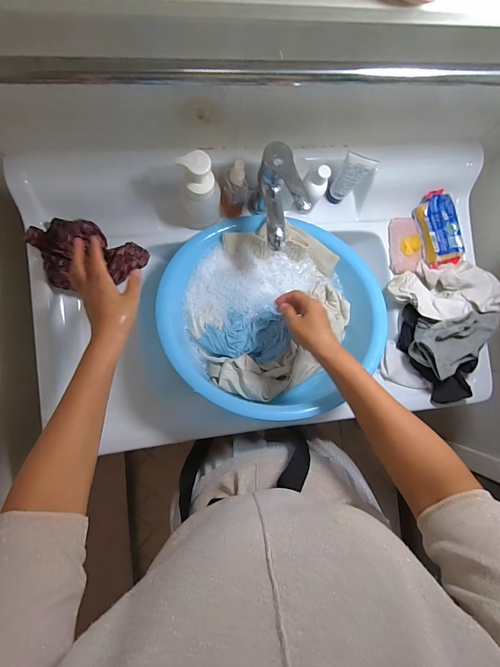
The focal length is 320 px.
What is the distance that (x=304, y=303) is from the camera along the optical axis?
47.1 centimetres

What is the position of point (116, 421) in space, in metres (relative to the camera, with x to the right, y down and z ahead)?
(-0.220, 0.145, 0.525)

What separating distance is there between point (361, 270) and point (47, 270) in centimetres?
53.5

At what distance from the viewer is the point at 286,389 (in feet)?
1.854

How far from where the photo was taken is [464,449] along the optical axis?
83.0cm

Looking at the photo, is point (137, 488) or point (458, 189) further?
point (137, 488)

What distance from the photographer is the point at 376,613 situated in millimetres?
197

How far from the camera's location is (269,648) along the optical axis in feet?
0.604

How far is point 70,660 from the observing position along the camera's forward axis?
0.652 ft

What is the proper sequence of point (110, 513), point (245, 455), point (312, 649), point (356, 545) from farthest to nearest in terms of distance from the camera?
1. point (110, 513)
2. point (245, 455)
3. point (356, 545)
4. point (312, 649)

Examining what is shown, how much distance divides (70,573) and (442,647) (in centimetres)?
28.8

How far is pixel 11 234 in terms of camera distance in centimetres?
60.2

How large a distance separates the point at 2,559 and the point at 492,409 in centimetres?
88.9

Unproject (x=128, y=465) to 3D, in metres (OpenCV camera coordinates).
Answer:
(-0.500, 0.544, 1.310)

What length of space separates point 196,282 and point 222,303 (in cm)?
6.1

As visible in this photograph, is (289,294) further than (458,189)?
No

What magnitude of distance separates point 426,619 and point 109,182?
65.0 centimetres

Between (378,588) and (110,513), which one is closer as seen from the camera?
(378,588)

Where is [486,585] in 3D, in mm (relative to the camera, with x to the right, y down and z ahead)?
(178, 189, 239)

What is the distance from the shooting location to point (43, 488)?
313 mm

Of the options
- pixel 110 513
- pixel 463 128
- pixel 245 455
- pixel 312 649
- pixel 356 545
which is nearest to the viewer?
pixel 312 649

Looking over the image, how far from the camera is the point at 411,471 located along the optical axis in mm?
359

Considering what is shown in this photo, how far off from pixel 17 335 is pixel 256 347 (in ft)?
1.492
